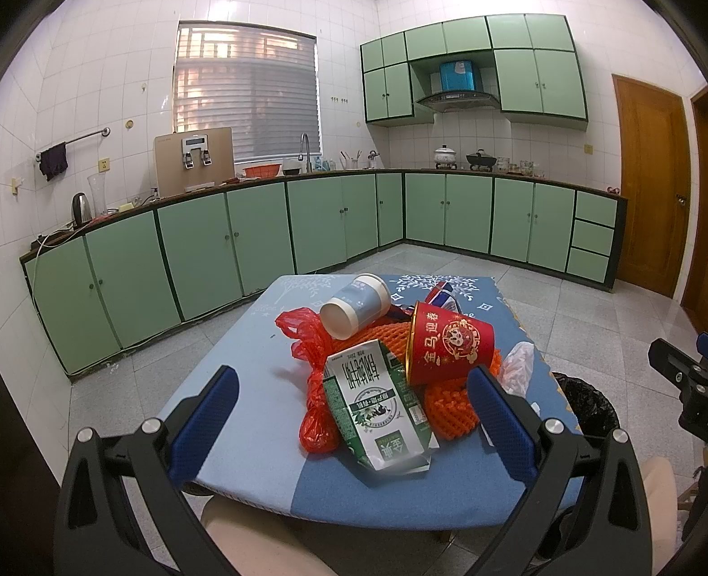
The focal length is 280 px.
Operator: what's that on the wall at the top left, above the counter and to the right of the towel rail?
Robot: it's a window with blinds over it.
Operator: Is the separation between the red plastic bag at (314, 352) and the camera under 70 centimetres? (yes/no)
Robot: yes
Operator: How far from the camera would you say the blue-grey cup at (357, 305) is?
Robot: 32.6 centimetres
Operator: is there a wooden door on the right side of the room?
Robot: yes, there's a wooden door over on the right.
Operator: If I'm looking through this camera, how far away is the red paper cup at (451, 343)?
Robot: 24.4 centimetres
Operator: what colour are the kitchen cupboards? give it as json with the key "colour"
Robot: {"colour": "green"}
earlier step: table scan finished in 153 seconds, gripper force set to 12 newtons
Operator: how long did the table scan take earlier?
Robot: 153 seconds
